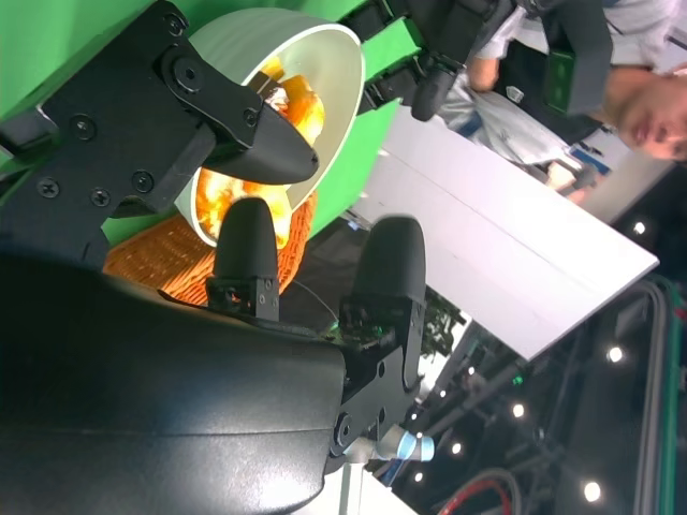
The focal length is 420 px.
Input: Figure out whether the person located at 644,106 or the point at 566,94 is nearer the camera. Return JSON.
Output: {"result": "point at 566,94"}
